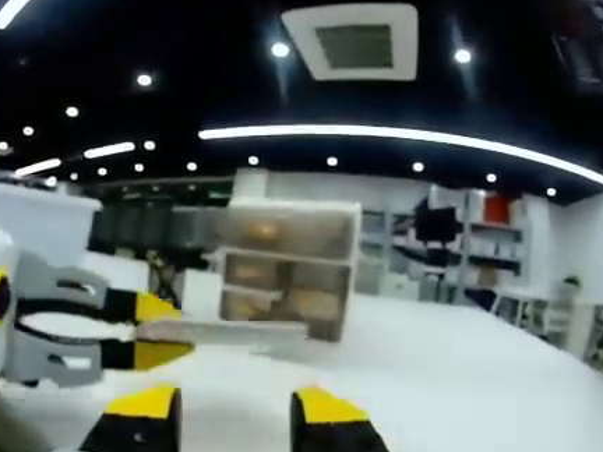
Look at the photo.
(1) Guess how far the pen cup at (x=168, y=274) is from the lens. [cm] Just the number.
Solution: 52.5
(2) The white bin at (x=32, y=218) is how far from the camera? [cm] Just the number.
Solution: 52.2
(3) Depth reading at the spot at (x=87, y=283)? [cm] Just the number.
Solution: 14.6
